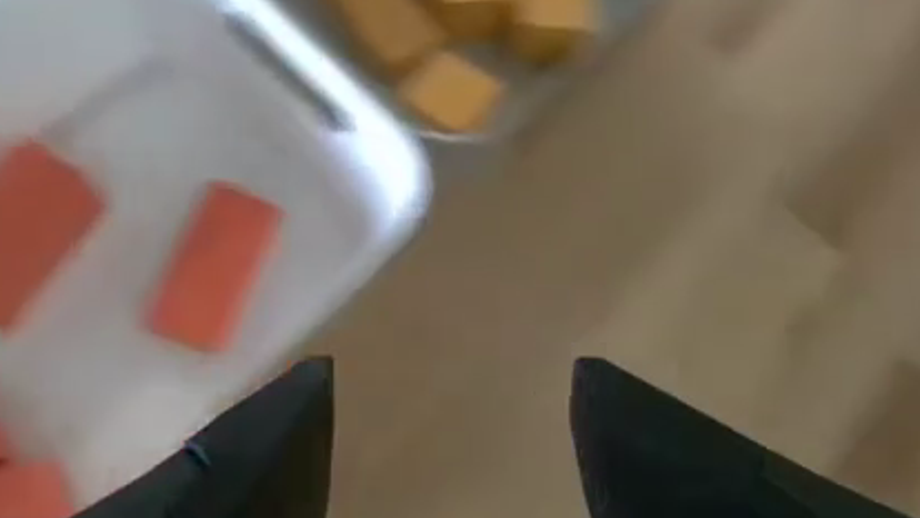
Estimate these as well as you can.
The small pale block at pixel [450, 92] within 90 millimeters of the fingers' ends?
no

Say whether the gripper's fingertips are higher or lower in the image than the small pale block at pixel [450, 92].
lower

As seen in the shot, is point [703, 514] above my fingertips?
no

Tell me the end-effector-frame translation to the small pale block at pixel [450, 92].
9 millimeters to the right, 24 millimeters up and 192 millimeters forward

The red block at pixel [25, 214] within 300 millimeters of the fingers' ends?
yes

